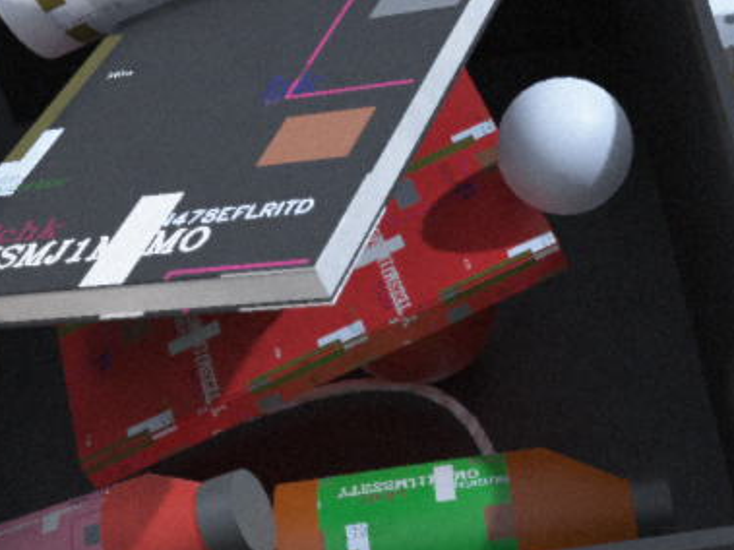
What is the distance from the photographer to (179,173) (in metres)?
0.552

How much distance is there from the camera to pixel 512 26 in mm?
804

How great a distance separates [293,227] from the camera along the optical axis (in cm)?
49.9

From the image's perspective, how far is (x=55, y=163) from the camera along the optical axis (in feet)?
1.939

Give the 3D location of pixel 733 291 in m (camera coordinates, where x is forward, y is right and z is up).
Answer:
(0.563, 0.122, -0.005)

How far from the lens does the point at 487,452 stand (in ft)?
2.151

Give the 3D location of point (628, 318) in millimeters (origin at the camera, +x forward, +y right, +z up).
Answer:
(697, 107, -18)

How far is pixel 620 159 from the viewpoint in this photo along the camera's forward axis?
58.7 cm

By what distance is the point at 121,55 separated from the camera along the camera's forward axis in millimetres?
643

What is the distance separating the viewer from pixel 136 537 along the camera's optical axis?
55.5cm

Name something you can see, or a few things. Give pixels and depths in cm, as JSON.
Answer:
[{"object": "book", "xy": [237, 128], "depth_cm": 56.1}, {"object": "bottle", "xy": [459, 516], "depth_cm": 57.1}]
